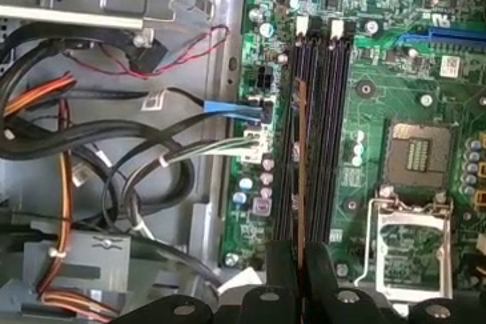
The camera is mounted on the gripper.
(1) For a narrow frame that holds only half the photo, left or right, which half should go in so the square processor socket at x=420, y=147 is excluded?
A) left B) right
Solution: A
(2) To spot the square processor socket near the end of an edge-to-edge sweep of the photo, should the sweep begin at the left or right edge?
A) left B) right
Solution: A
